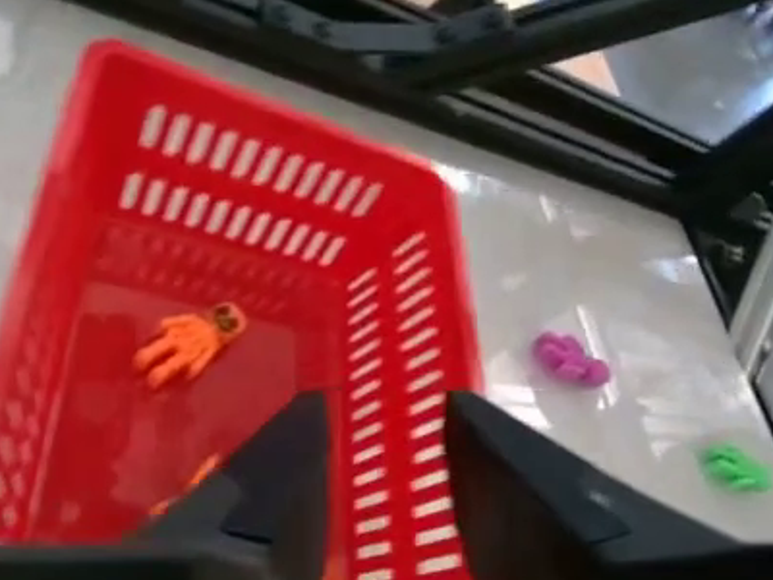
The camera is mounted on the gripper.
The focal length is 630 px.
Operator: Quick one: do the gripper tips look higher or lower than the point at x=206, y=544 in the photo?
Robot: In the photo, the gripper tips appear higher than the point at x=206, y=544.
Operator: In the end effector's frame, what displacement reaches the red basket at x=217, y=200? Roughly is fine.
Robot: The arm brings its fingertips to the red basket by translating the gripper 0.04 meters left, 0.02 meters up and 0.10 meters forward.
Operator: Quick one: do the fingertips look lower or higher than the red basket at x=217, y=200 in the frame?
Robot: In the frame, the fingertips appear lower than the red basket at x=217, y=200.
